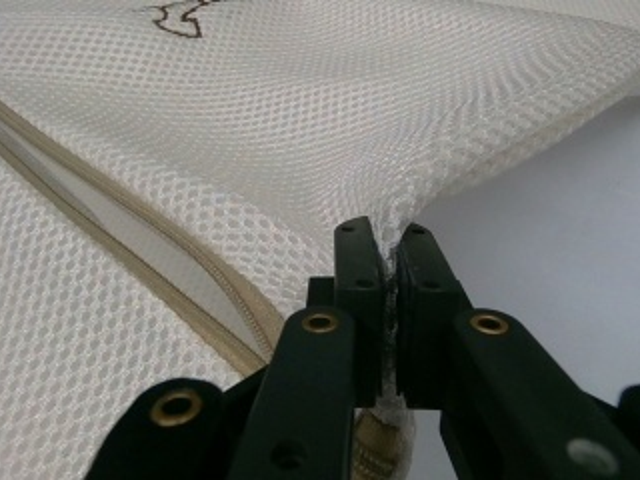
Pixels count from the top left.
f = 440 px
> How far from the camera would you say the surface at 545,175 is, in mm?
Approx. 187 millimeters.
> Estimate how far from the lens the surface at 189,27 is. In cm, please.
Approx. 21.6 centimeters.
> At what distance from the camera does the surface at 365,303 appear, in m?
Approx. 0.077 meters.
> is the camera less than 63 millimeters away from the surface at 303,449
Yes.
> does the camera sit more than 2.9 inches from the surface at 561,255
Yes.
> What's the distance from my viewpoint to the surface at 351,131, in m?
Approx. 0.176 meters.
